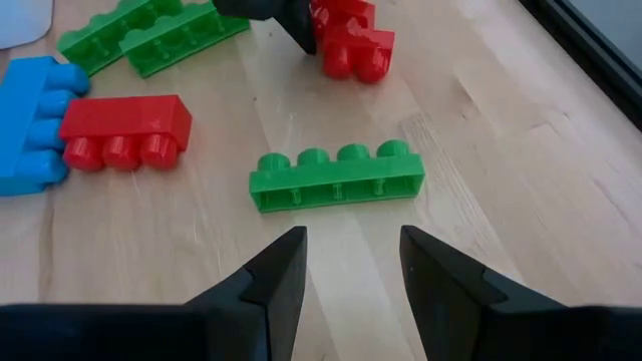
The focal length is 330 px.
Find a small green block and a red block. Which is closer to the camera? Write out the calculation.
Small green block: pixel (87, 45), depth: about 31.3 cm
Red block: pixel (121, 131), depth: about 26.0 cm
Depths: 26.0 < 31.3
Answer: red block
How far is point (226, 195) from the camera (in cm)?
26.6
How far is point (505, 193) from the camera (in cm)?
25.5
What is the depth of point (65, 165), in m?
0.276
